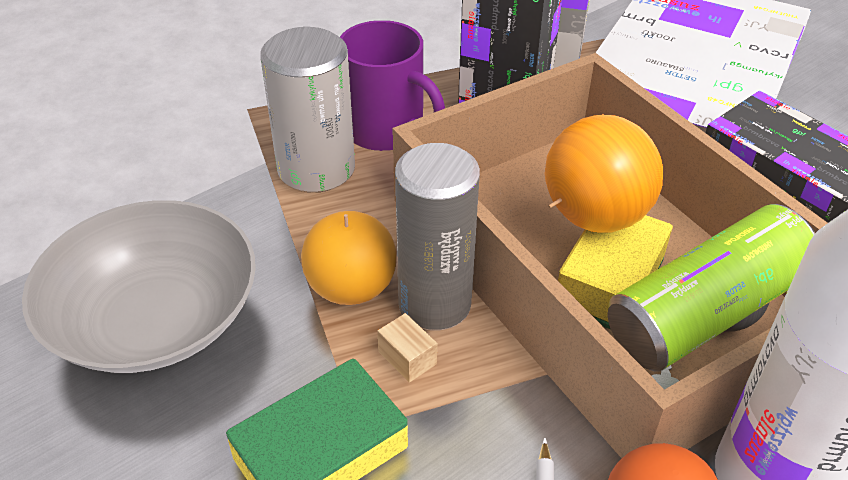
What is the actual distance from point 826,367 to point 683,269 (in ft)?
0.401

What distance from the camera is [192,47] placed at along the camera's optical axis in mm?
2181

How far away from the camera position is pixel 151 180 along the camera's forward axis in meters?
1.824

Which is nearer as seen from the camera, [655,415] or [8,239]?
[655,415]

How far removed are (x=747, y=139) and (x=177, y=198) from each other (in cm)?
134.9

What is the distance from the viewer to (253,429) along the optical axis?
0.531 metres

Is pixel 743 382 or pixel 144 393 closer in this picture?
pixel 743 382

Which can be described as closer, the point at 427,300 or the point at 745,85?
the point at 427,300

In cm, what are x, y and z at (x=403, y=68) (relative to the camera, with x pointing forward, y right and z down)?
(71.6, -1.7, -14.0)

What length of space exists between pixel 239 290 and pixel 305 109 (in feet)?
0.484

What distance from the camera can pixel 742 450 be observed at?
1.659 feet

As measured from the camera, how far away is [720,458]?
540 mm

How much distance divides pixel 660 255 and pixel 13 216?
1486 millimetres

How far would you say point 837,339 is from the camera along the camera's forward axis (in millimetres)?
409

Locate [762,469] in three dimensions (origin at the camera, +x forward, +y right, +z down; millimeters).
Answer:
(494, 191, 129)

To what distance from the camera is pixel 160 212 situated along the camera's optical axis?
2.164ft

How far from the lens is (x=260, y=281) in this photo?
25.99 inches

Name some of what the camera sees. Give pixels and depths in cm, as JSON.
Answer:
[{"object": "book", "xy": [705, 51], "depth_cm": 84.4}, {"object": "mug", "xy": [386, 85], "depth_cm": 72.1}]
